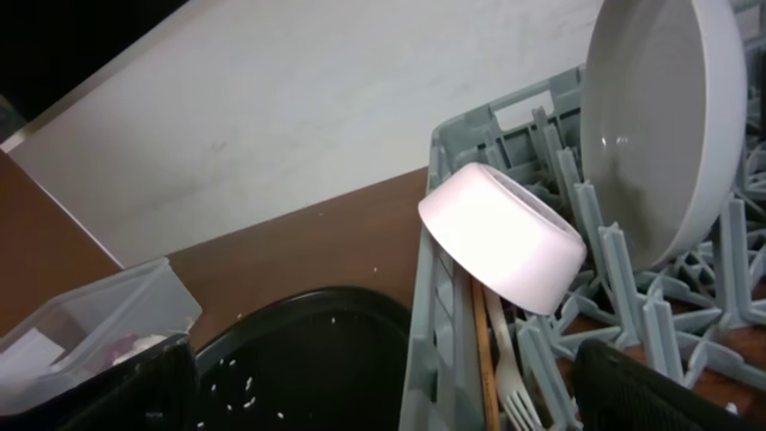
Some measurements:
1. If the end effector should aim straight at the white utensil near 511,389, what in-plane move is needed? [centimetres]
About 8 cm to the right and 13 cm down.
